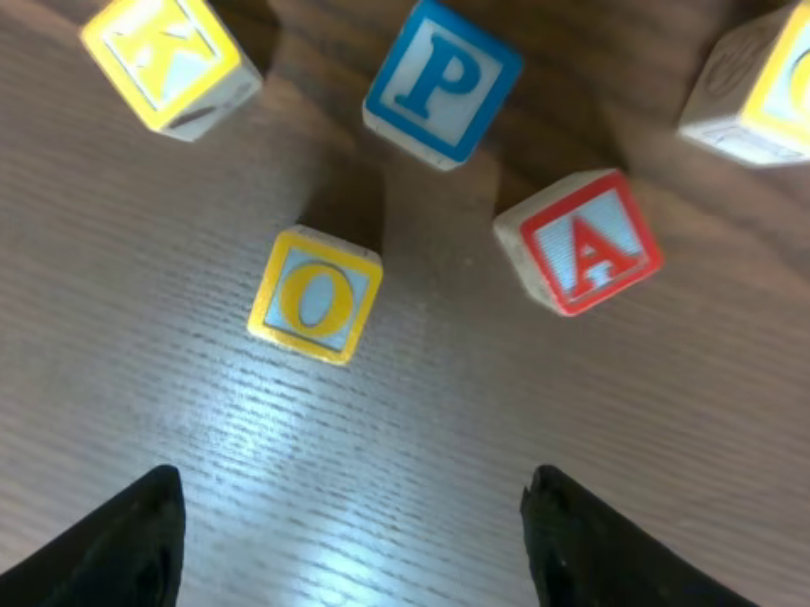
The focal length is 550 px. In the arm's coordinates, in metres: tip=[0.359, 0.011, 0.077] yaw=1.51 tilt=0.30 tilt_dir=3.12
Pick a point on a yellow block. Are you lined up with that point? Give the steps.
Yellow block: at (321, 268)
Spot straight below the gripper: (350, 364)
Offset right in the picture ≈ -0.008 m
Offset up in the picture ≈ 0.034 m
Picture right, in the arm's axes = (cos(yaw), sin(yaw)) = (cos(1.51), sin(1.51)) = (0.061, 0.998)
Picture up, in the arm's axes = (-sin(yaw), cos(yaw)) = (-0.998, 0.061)
Move = offset right * picture right + offset up * picture up = -0.008 * (0.061, 0.998) + 0.034 * (-0.998, 0.061) = (-0.034, -0.006) m
Target = tip + move = (0.359, 0.011) + (-0.034, -0.006) = (0.325, 0.005) m
Length of the move = sqrt((-0.034)^2 + (-0.006)^2) = 0.035 m
Lined up (within 0.02 m)? 0.035 >= 0.02, so no
